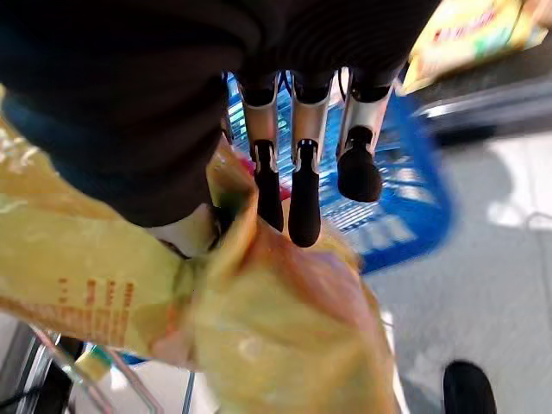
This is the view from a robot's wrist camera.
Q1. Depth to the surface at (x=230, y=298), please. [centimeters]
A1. 9.6 cm.

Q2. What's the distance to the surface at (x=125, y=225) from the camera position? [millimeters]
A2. 105 mm.

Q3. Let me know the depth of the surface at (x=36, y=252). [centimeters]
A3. 9.6 cm.

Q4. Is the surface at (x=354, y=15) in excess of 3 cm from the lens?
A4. Yes.

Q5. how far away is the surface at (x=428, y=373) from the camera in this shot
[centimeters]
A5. 47.3 cm.

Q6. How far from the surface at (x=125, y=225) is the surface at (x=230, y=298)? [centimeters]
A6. 5.0 cm.

